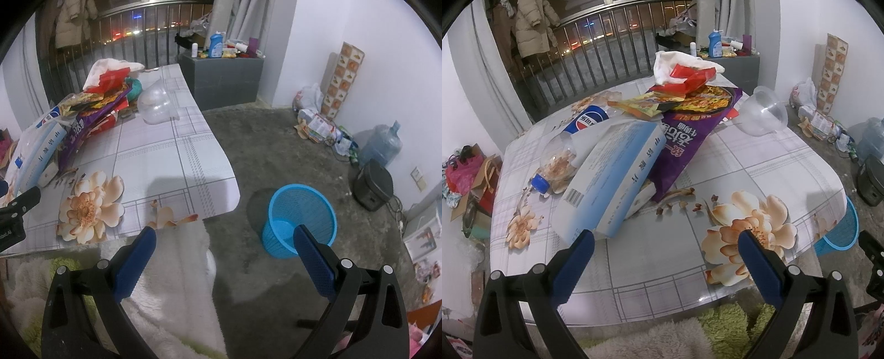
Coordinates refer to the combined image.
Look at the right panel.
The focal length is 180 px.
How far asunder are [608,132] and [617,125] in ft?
0.044

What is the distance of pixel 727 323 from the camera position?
0.124 metres

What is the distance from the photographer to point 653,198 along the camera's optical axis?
0.214 m

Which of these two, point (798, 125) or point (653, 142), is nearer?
point (653, 142)

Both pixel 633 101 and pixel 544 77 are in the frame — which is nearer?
pixel 633 101

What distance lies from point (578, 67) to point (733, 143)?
233.2 cm

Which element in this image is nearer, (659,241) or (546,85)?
(659,241)

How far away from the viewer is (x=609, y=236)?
0.163 m

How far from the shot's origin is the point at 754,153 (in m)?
0.245

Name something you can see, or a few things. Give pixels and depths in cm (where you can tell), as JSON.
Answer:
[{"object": "clear plastic bowl", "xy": [764, 111]}, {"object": "purple foil noodle bag", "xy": [687, 133], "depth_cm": 21.7}, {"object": "flower-print grey-checked cloth", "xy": [750, 168], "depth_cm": 22.7}, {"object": "white crumpled cloth", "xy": [678, 60], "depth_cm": 25.5}, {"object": "blue cap", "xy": [539, 184], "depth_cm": 21.8}]

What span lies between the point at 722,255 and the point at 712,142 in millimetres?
176

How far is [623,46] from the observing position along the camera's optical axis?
1724 millimetres

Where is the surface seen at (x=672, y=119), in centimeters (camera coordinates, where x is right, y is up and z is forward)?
(1.3, 8.2, 23.1)

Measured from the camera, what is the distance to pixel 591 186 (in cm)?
17.1

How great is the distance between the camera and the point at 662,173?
21.3 centimetres

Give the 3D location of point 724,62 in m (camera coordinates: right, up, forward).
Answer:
(0.381, 0.738, 0.886)

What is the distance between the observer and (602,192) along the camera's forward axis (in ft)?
0.536

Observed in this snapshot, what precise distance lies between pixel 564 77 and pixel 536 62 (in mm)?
490
